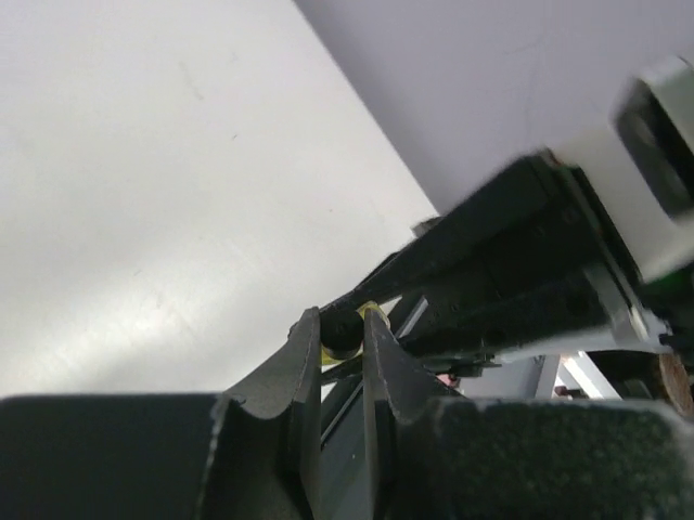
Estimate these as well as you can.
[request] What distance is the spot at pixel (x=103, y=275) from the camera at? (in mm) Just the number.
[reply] 437
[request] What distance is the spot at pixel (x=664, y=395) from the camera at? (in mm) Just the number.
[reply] 1600
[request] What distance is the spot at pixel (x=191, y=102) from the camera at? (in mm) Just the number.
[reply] 555
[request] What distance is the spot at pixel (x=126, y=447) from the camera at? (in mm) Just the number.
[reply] 32
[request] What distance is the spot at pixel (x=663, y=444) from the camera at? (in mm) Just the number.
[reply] 32
